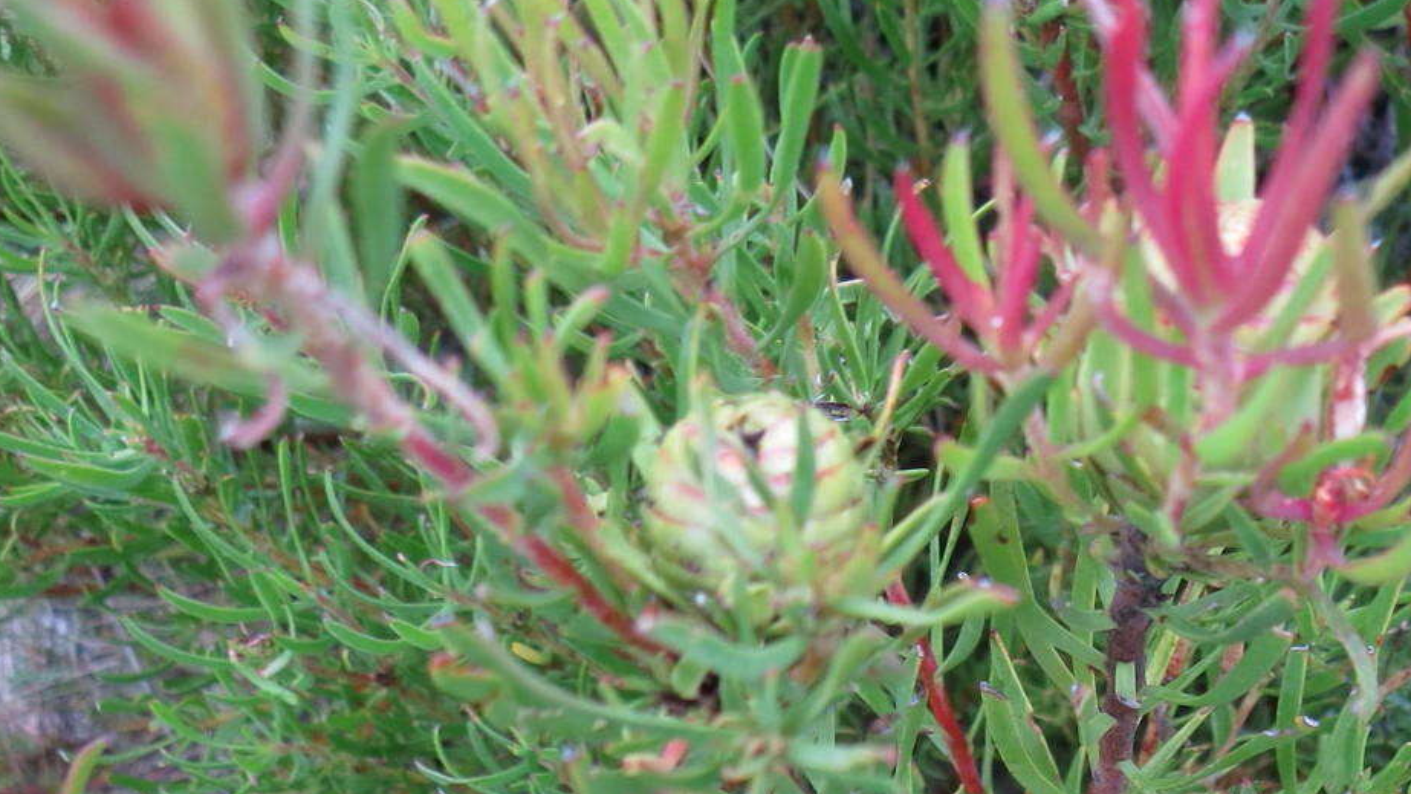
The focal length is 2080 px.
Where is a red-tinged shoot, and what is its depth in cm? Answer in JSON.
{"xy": [1190, 291], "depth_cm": 17.6}
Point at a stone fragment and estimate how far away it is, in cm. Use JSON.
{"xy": [5, 664], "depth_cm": 71.3}
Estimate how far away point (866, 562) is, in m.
0.20
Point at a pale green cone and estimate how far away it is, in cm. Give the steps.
Location: (760, 507)
Endpoints: (653, 462), (875, 556)
Size in the image = √((875 - 653)² + (556 - 462)²) = 241 px
Actual size ≈ 2.3 cm
Depth = focal length × actual size / size in the image = 2080 × 2.3 / 241 = 19.9 cm
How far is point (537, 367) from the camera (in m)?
0.18
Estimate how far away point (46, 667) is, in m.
0.66
